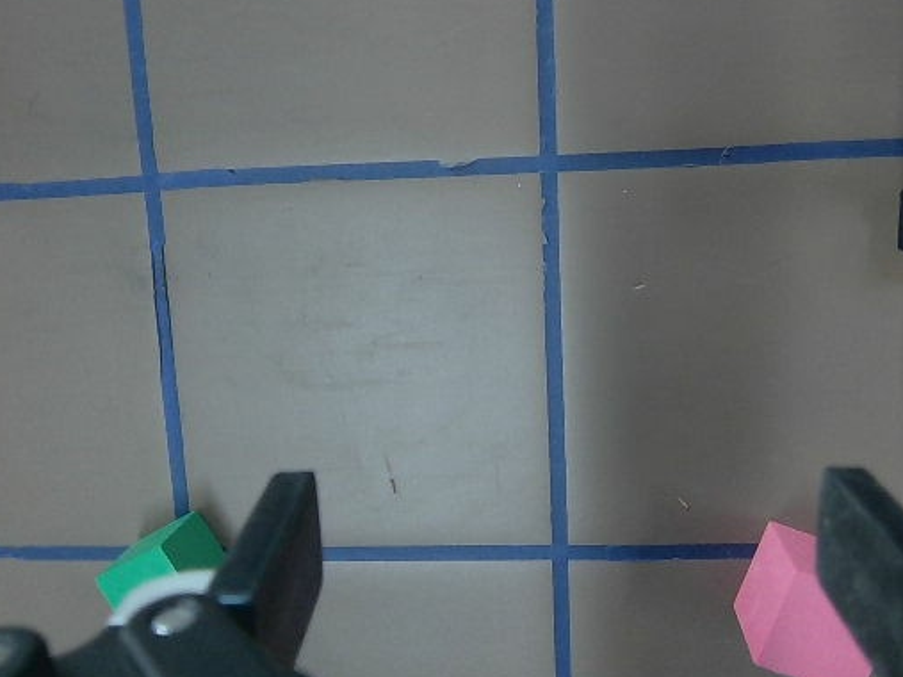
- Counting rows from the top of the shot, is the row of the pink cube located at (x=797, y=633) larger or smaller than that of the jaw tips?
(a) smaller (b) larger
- (b)
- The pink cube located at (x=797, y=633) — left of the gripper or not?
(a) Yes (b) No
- (b)
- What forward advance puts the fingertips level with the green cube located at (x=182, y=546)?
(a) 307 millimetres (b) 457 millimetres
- (a)
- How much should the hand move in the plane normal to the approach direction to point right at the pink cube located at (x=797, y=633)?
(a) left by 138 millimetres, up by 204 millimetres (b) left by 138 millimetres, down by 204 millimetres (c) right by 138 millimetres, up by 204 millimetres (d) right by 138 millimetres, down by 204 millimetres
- (d)
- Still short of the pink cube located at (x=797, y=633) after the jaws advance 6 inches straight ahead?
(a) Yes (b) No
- (a)
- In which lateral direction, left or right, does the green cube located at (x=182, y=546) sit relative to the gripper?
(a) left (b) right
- (a)
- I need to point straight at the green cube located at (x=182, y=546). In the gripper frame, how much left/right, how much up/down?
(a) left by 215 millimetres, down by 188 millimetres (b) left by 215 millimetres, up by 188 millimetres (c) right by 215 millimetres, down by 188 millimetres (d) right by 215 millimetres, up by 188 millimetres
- (a)
